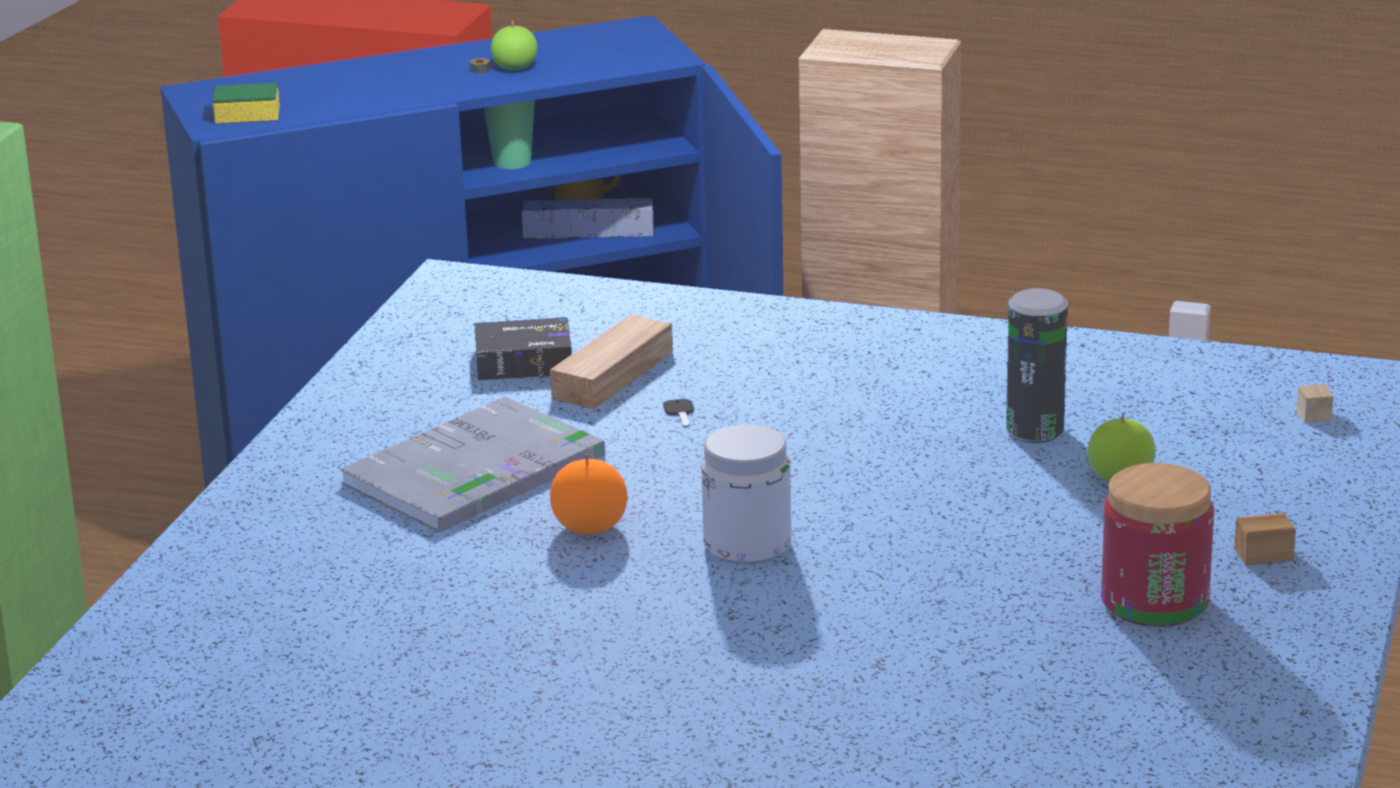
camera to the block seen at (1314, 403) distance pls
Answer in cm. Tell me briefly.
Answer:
Estimated at 277 cm.
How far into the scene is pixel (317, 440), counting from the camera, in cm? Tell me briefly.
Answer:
280 cm or so.
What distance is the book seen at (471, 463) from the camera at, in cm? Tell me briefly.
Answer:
About 272 cm.
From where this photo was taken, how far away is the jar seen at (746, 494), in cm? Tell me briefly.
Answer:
Estimated at 253 cm.
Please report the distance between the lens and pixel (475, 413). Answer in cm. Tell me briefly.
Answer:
Maybe 281 cm.
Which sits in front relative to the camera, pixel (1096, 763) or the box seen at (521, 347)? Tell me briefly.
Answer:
Pixel (1096, 763) is closest.
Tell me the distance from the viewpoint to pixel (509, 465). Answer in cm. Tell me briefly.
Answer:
Looks like 271 cm.
